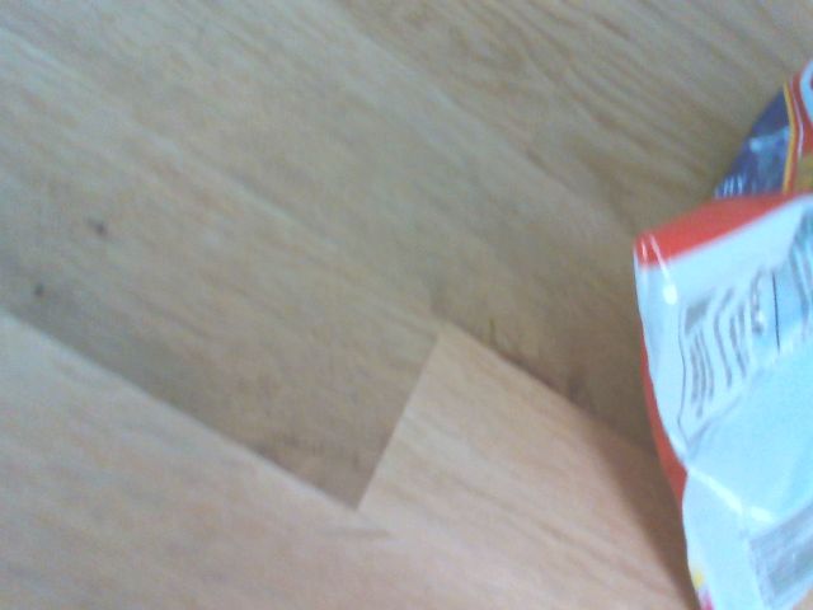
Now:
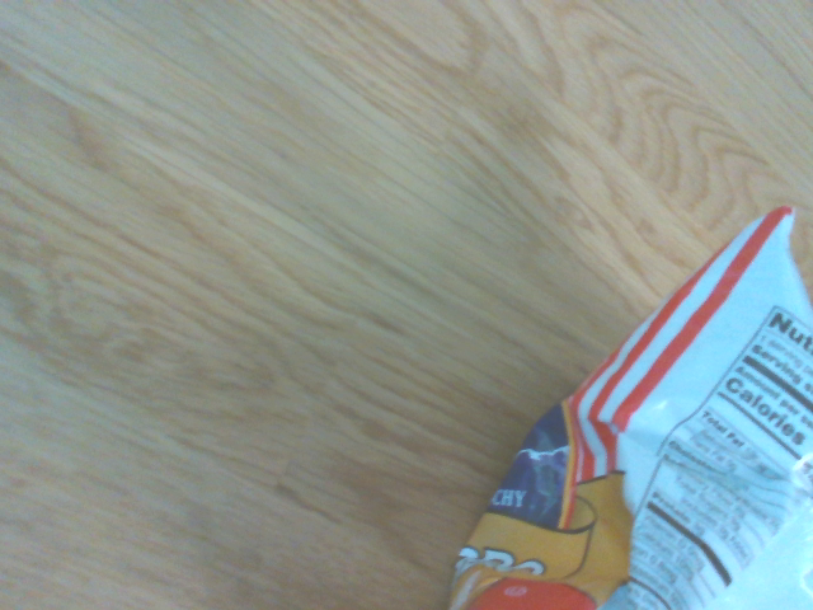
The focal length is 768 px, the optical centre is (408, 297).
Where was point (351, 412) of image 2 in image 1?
[586, 101]
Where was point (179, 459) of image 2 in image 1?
[451, 114]
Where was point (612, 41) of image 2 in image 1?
out of view
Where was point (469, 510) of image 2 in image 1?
[689, 204]
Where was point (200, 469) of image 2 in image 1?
[466, 126]
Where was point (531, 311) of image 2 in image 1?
[745, 38]
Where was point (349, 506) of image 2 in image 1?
[587, 180]
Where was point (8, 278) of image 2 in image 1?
out of view
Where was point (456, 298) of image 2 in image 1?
[677, 14]
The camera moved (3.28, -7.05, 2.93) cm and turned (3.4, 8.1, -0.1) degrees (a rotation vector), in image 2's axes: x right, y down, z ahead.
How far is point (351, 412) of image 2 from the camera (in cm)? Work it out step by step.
In image 1: (586, 101)
Lens distortion: small
Corrected for the turn = (586, 101) rotated by (-3.4, -8.1, 0.1) degrees = (473, 153)
Disparity in y = 153 - 412 = -259 px
Pixels from centre = 153 - 297 = -144 px
Depth = (focal length · move down - pixels from centre · move ahead) / disparity = (768 · (-7.05) - (-144) · 2.93) / (-259) = (-5414.4 - (-421.92)) / (-259) = -4992.48 / (-259) = 19.3 cm
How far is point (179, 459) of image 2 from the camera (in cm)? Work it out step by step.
In image 1: (451, 114)
Lens distortion: small
Corrected for the turn = (451, 114) rotated by (-3.4, -8.1, 0.1) degrees = (343, 161)
Disparity in y = 161 - 459 = -298 px
Pixels from centre = 161 - 297 = -136 px
Depth = (focal length · move down - pixels from centre · move ahead) / disparity = (768 · (-7.05) - (-136) · 2.93) / (-298) = (-5414.4 - (-398.48)) / (-298) = -5015.92 / (-298) = 16.8 cm
